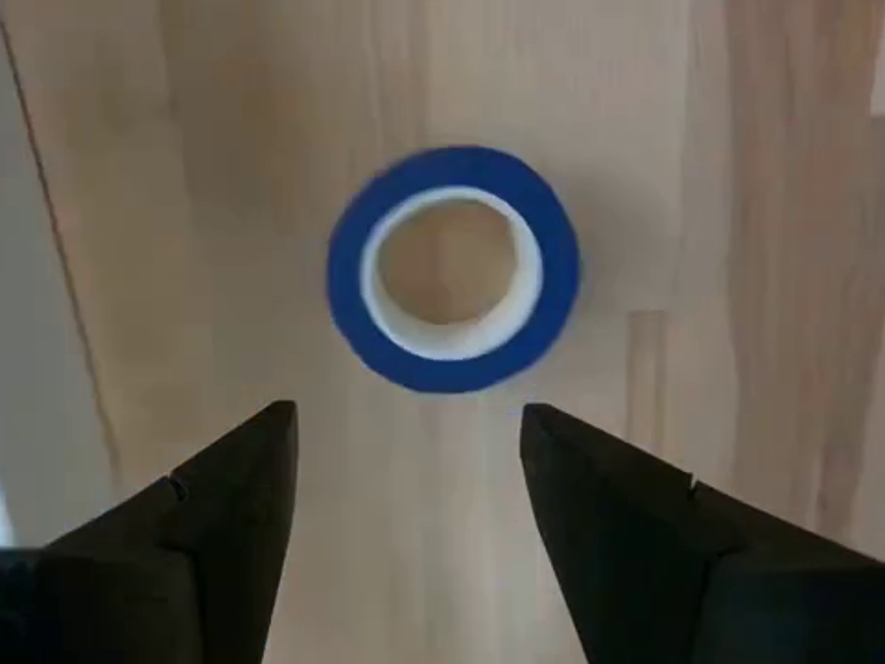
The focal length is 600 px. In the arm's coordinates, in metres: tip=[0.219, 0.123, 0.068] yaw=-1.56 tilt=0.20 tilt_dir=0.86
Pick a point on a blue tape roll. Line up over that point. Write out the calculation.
Blue tape roll: at (463, 362)
Where the gripper would land: (431, 377)
Error right in the picture ≈ 0.008 m
Error up in the picture ≈ 0.004 m
Picture right, in the arm's axes = (cos(yaw), sin(yaw)) = (cos(-1.56), sin(-1.56)) = (0.011, -1.000)
Picture up, in the arm's axes = (-sin(yaw), cos(yaw)) = (1.000, 0.011)
Move = error right × picture right + error up × picture up = 0.008 × (0.011, -1.000) + 0.004 × (1.000, 0.011) = (0.004, -0.008) m
Target = tip + move = (0.219, 0.123) + (0.004, -0.008) = (0.223, 0.115) m
Distance to move = √(0.004² + (-0.008)²) = 0.009 m
Already lined up (within 0.02 m)? 0.009 < 0.02, so yes
